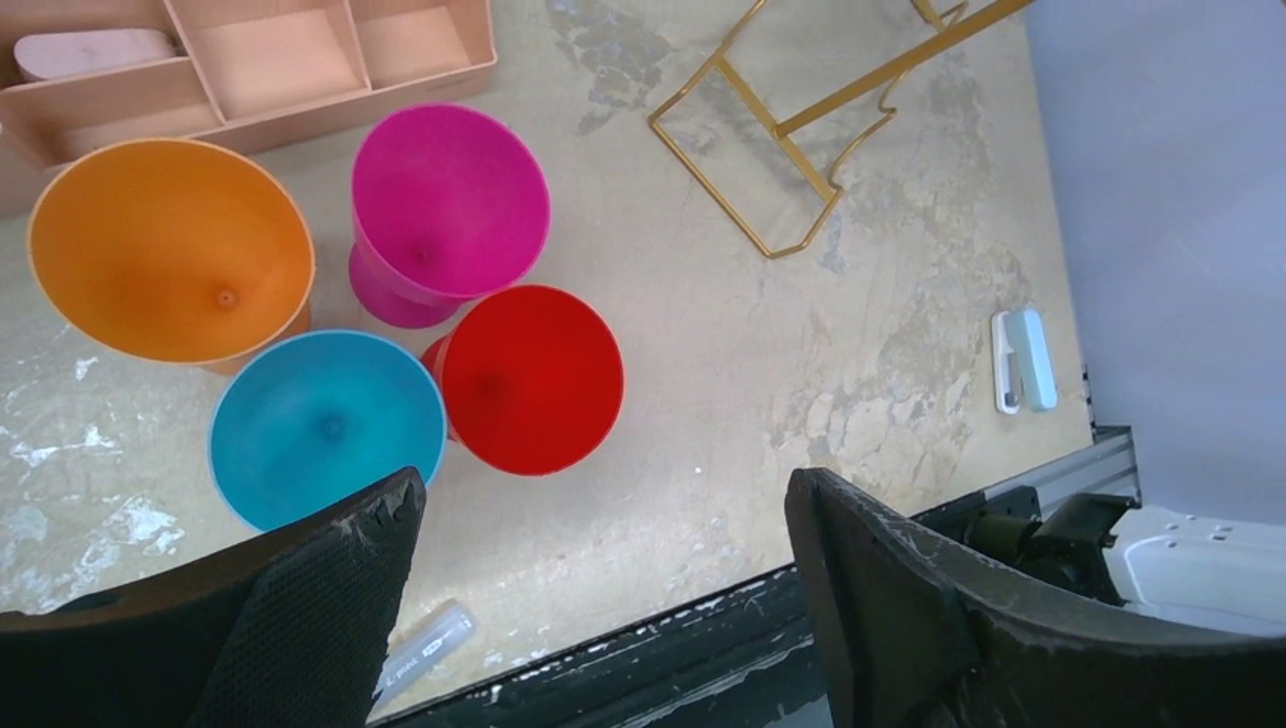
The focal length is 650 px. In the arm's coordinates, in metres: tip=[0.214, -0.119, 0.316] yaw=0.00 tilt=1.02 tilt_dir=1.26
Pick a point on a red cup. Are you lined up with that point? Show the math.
Red cup: at (523, 364)
Spot straight below the gripper: (482, 464)
Error right in the image ≈ 0.036 m
Error up in the image ≈ 0.051 m
Image right, in the arm's axes = (cos(yaw), sin(yaw)) = (cos(0.00), sin(0.00)) = (1.000, 0.000)
Image up, in the arm's axes = (-sin(yaw), cos(yaw)) = (0.000, 1.000)
Move = error right * image right + error up * image up = 0.036 * (1.000, 0.000) + 0.051 * (0.000, 1.000) = (0.036, 0.051) m
Target = tip + move = (0.214, -0.119) + (0.036, 0.051) = (0.250, -0.068) m
Distance to move = sqrt(0.036^2 + 0.051^2) = 0.062 m
Lined up (within 0.02 m)? 0.062 >= 0.02, so no
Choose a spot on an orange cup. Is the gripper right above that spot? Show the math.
Orange cup: at (167, 234)
Spot straight below the gripper: (482, 464)
Error right in the image ≈ -0.127 m
Error up in the image ≈ 0.096 m
Image right, in the arm's axes = (cos(yaw), sin(yaw)) = (cos(0.00), sin(0.00)) = (1.000, 0.000)
Image up, in the arm's axes = (-sin(yaw), cos(yaw)) = (0.000, 1.000)
Move = error right * image right + error up * image up = -0.127 * (1.000, 0.000) + 0.096 * (0.000, 1.000) = (-0.127, 0.096) m
Target = tip + move = (0.214, -0.119) + (-0.127, 0.096) = (0.087, -0.023) m
Distance to move = sqrt((-0.127)^2 + 0.096^2) = 0.159 m
Lined up (within 0.02 m)? 0.159 >= 0.02, so no
